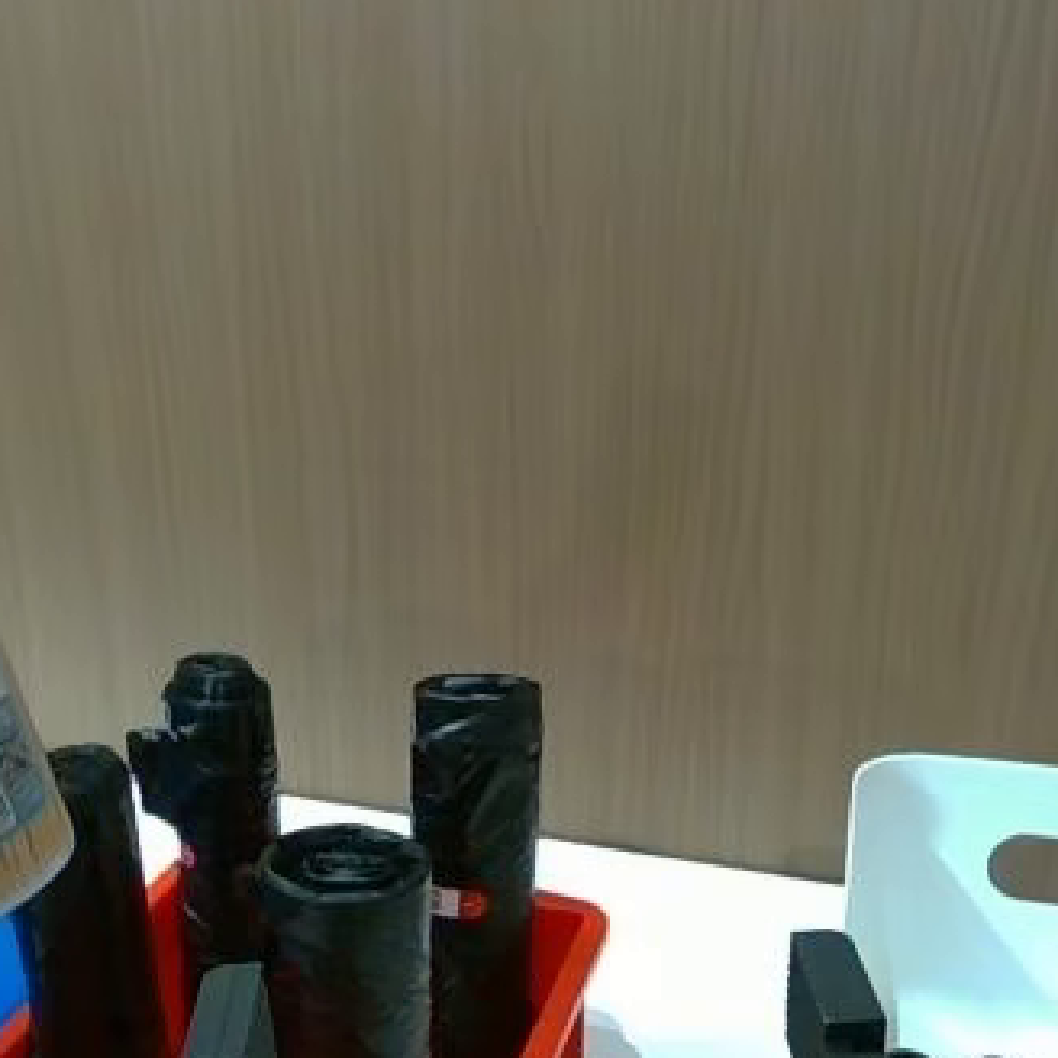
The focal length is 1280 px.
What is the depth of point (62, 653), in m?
0.723
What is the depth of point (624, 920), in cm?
59.6
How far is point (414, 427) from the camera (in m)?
0.616
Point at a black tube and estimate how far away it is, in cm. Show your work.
Location: (95, 1046)
Endpoints: (22, 954), (151, 948)
Apparent size = √((151 − 22)² + (954 − 948)²) = 129 px
True size ≈ 3.8 cm
Depth = focal length × true size ÷ apparent size = 1280 × 3.8 ÷ 129 = 37.7 cm
